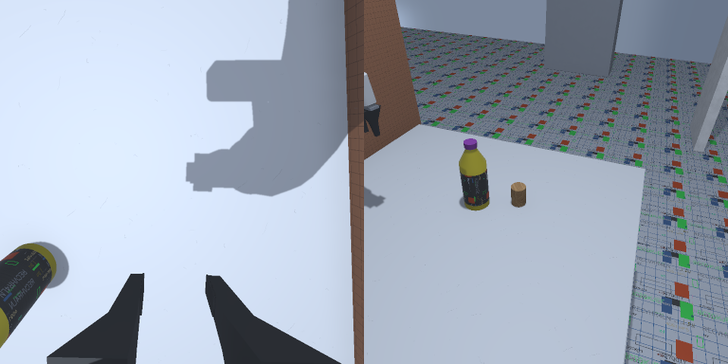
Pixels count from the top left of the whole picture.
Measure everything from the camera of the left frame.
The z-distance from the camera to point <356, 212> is 32.7 centimeters.
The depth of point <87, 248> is 33.0 centimeters.
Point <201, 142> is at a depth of 31.0 centimeters.
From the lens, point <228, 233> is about 33.6 centimeters away.
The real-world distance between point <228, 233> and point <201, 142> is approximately 12.0 centimeters.
